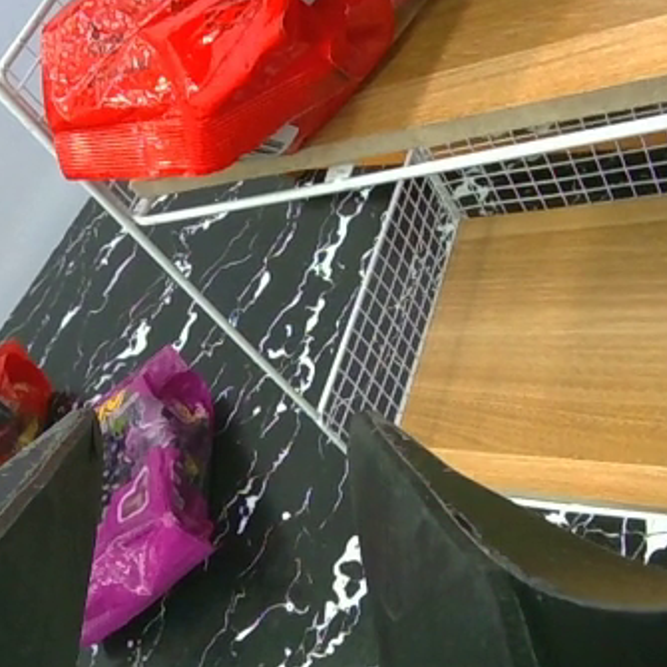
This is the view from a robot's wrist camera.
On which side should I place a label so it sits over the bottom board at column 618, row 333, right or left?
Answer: right
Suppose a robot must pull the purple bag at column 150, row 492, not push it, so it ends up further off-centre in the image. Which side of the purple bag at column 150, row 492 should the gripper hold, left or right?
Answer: left
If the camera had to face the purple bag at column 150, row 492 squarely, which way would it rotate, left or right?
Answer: left
